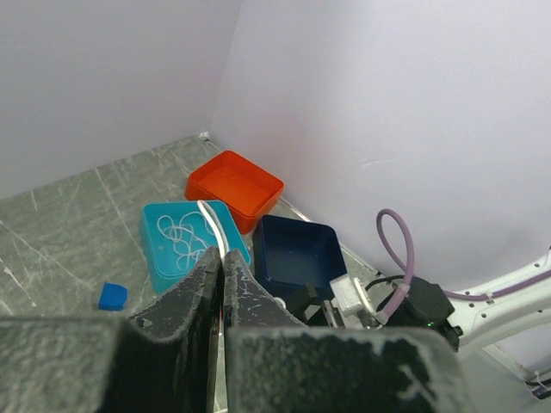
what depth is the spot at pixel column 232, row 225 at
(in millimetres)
782 mm
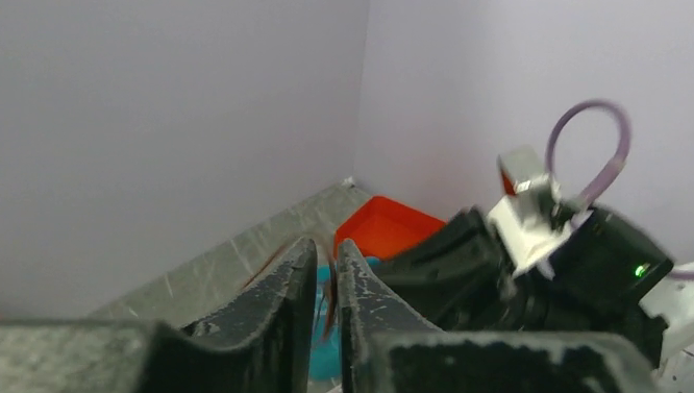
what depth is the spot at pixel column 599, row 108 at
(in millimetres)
724 mm
